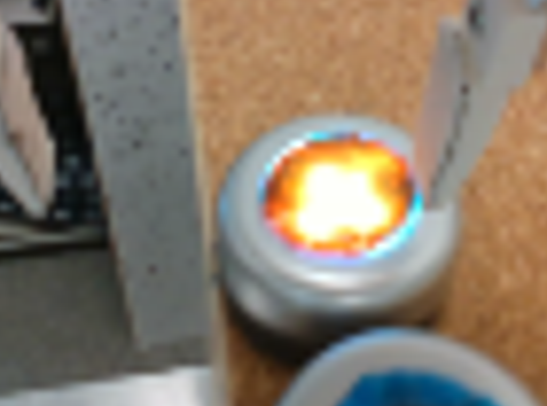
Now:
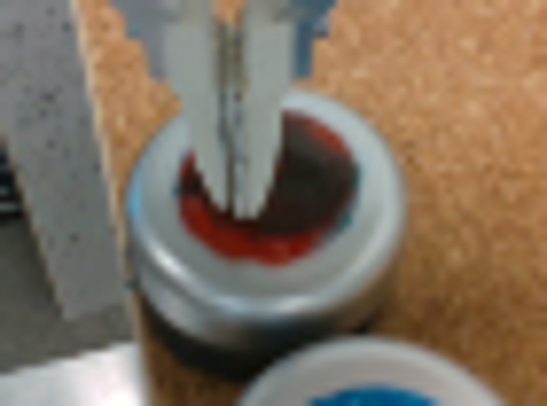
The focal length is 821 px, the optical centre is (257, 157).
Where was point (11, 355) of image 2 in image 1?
[85, 378]
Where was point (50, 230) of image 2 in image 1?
[133, 259]
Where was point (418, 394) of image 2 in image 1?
[456, 381]
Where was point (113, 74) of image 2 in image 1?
[214, 99]
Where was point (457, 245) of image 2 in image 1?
[509, 272]
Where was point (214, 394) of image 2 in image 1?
[280, 378]
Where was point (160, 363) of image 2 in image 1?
[235, 347]
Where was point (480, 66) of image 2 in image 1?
[545, 114]
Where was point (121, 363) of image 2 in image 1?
[189, 385]
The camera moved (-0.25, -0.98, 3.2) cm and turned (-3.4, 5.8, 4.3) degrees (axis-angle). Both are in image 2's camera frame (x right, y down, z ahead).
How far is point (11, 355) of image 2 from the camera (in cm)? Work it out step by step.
In image 1: (85, 378)
Lens distortion: small
Corrected for the turn = (85, 378) rotated by (3.4, -5.8, -4.3) degrees = (15, 347)
Parallax in y = 347 − 355 = -8 px, too small to triangulate
Estimated depth ≈ 162.5 cm
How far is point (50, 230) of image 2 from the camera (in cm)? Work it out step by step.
In image 1: (133, 259)
Lens distortion: small
Corrected for the turn = (133, 259) rotated by (3.4, -5.8, -4.3) degrees = (54, 224)
Parallax in y = 224 − 230 = -6 px, too small to triangulate
Estimated depth ≈ 144.3 cm
